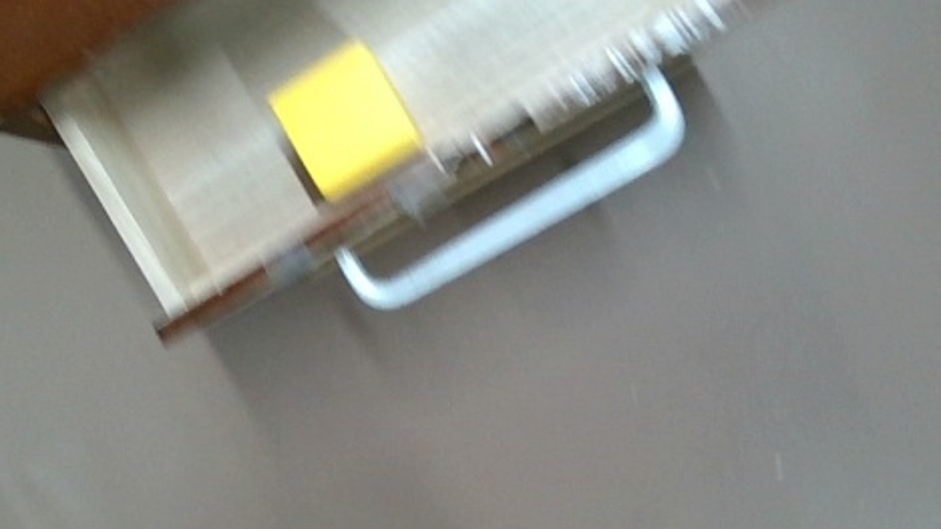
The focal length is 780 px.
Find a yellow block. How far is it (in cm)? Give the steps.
Pixel: (344, 119)
Edge pixels: (314, 65), (377, 175)
Span in the image = √((377 − 314)² + (175 − 65)²) = 127 px
Real span ≈ 5.5 cm
Depth = focal length × real span ÷ span in the image = 780 × 5.5 ÷ 127 = 33.8 cm
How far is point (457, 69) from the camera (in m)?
0.379
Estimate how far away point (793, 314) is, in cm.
49.1
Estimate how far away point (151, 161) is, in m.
0.398
